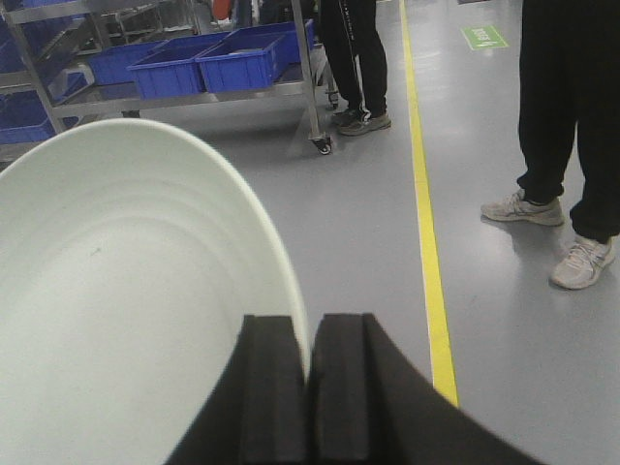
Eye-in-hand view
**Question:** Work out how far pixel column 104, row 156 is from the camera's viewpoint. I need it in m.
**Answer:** Looks like 0.191 metres.

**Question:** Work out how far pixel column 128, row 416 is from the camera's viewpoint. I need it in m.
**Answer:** Looks like 0.187 metres.

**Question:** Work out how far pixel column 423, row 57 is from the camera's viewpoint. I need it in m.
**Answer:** Looks like 3.521 metres.

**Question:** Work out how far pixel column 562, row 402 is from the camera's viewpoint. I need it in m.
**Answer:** Looks like 1.121 metres.

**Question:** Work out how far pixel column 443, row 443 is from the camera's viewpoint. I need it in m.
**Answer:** Looks like 0.068 metres.

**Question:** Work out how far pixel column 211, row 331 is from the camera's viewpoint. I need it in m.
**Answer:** Looks like 0.179 metres.

